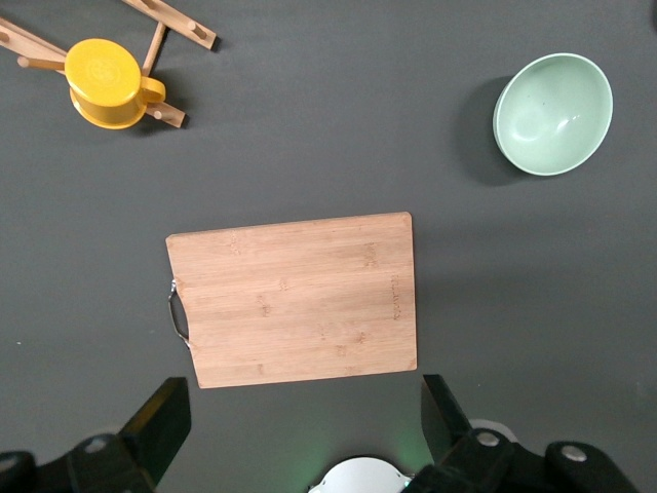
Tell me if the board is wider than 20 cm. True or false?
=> true
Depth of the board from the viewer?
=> roughly 55.9 cm
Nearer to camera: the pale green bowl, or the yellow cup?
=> the yellow cup
